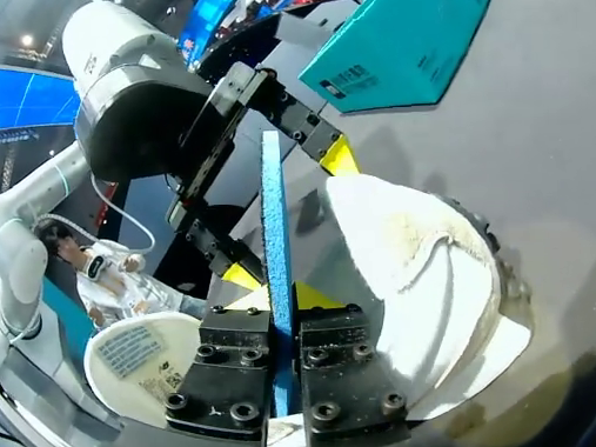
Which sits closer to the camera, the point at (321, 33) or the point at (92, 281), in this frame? The point at (321, 33) is in front.
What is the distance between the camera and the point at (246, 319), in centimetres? Looks like 8.3 cm.
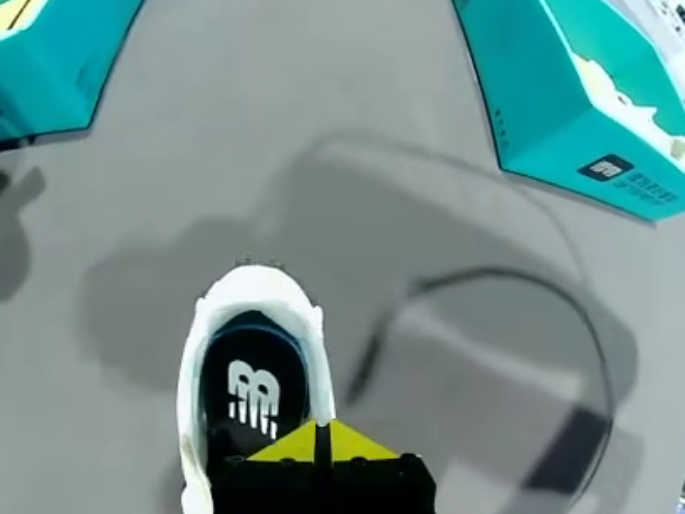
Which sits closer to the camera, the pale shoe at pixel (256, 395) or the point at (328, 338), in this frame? The pale shoe at pixel (256, 395) is in front.
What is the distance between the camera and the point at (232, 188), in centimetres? Looks like 27.6 cm.
